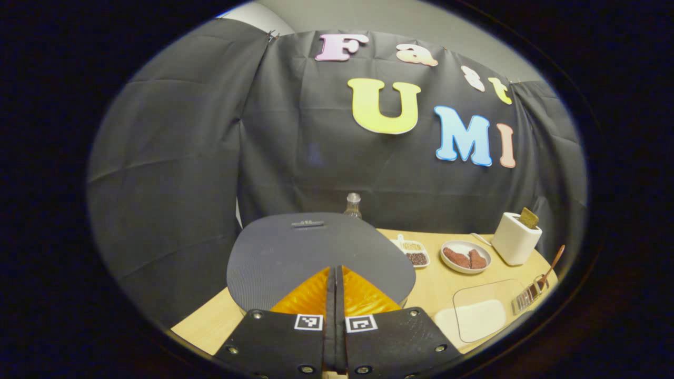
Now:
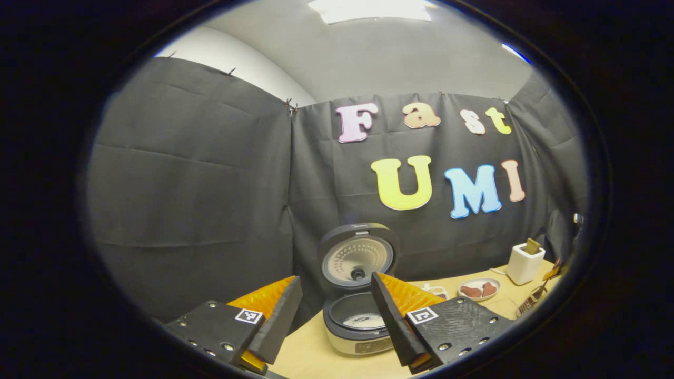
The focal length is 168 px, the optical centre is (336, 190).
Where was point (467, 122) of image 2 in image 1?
[467, 76]
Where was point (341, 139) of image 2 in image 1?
[318, 57]
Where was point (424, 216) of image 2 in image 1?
[405, 147]
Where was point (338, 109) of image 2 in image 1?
[322, 36]
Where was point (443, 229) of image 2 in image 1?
[424, 168]
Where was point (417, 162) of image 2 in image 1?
[404, 88]
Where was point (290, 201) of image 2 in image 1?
[244, 113]
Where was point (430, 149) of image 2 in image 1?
[421, 83]
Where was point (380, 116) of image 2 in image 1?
[369, 45]
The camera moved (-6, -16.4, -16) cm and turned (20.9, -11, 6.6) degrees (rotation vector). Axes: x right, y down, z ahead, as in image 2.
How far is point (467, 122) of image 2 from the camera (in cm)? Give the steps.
Match in image 1: (467, 76)
Lens distortion: too large to triangulate
Estimated depth ~ 78.0 cm
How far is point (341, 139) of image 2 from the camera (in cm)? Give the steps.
Match in image 1: (318, 57)
Lens distortion: too large to triangulate
Estimated depth ~ 108.1 cm
